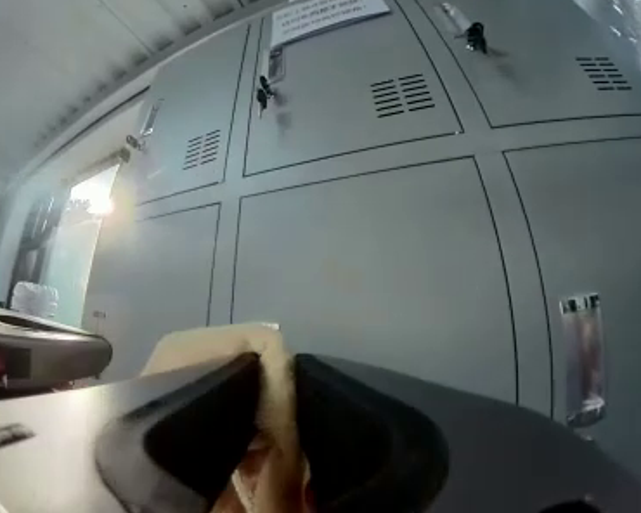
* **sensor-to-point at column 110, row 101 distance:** 1.28 m
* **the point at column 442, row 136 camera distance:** 0.25 m
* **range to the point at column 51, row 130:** 1.50 m
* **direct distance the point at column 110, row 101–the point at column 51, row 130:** 1.06 m
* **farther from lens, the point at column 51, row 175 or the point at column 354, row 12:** The point at column 51, row 175
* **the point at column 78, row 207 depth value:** 1.67 m
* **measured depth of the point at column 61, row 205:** 1.81 m
